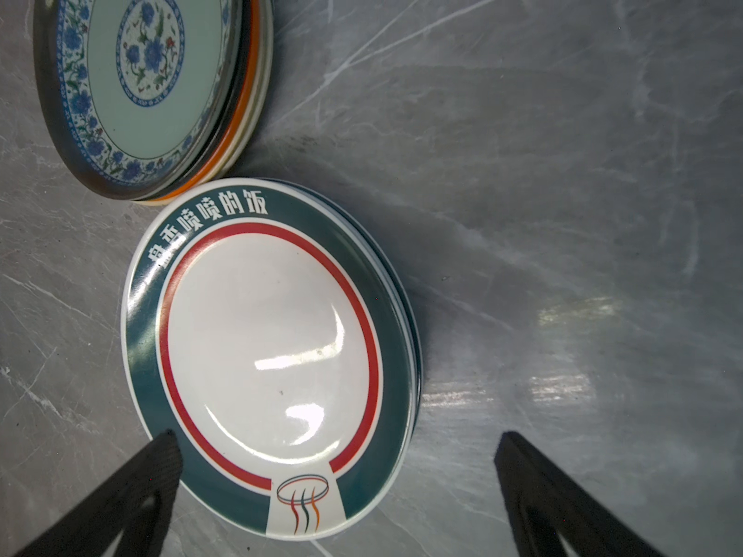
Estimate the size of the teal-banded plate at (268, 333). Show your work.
True size ≈ 17.5 cm
Edge pixels: (167, 206), (375, 505)
Apparent size = sqrt((375 - 167)^2 + (505 - 206)^2) = 364 px
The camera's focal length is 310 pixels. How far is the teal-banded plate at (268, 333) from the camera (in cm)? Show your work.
Distance = focal length * true size / apparent size = 310 * 17.5 / 364 = 14.9 cm
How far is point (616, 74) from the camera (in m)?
0.123
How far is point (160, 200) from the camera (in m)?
0.169
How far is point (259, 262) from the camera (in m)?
0.162
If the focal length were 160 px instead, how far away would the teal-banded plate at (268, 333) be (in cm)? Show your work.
Distance = focal length * true size / apparent size = 160 * 17.5 / 364 = 7.7 cm
